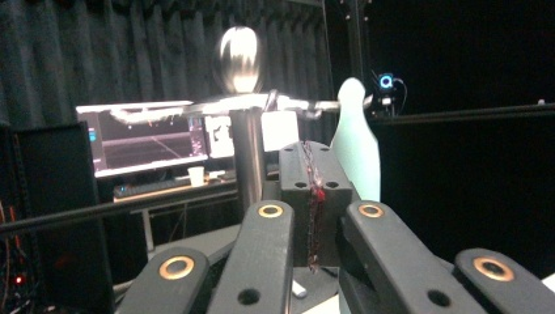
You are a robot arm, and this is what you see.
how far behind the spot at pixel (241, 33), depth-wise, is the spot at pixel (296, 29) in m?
~2.28 metres
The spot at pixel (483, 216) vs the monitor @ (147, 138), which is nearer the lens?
the spot at pixel (483, 216)
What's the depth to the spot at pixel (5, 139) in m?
~1.48 metres
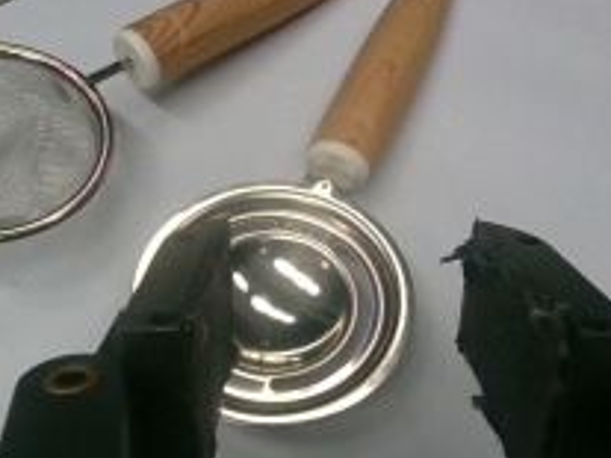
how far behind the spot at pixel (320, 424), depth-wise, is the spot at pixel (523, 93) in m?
~0.07 metres
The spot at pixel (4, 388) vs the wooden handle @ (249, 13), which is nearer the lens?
the spot at pixel (4, 388)
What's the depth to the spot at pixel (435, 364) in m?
~0.17 metres
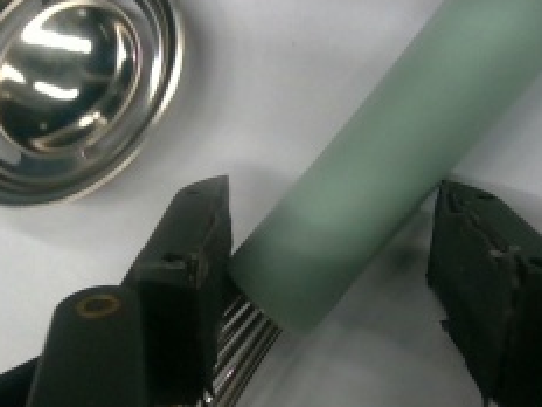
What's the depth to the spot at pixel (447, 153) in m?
~0.09 metres
